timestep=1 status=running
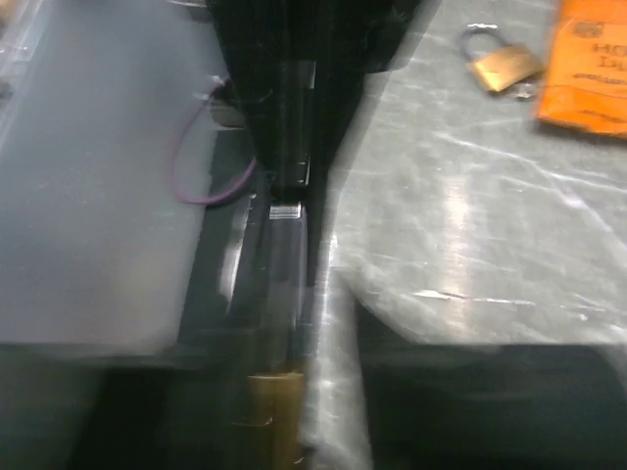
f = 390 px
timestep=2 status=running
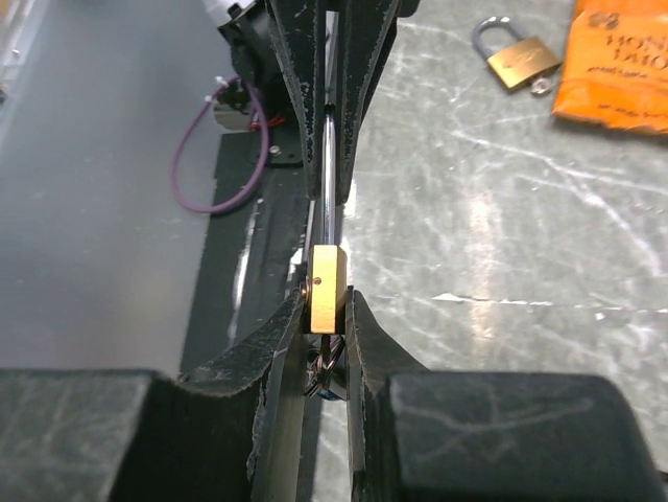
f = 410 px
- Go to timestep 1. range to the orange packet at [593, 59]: 17.2 in
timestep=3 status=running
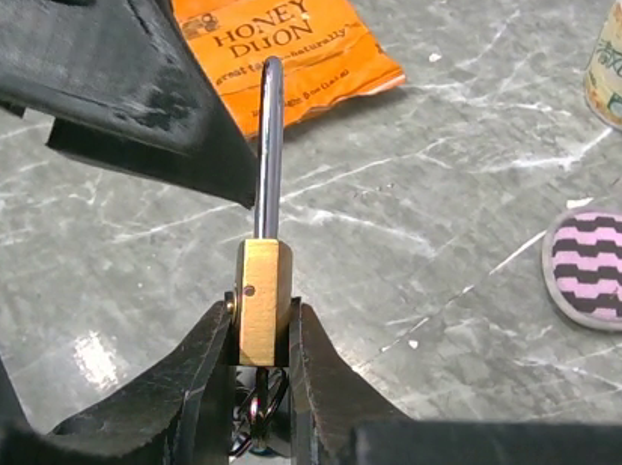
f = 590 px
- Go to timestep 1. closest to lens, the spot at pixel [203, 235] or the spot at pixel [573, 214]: The spot at pixel [573, 214]
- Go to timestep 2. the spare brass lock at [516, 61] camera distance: 18.9 in
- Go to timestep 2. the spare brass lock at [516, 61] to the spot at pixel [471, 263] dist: 10.0 in
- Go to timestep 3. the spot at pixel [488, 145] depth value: 18.8 in
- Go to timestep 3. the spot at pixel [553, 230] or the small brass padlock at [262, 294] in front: The small brass padlock at [262, 294]
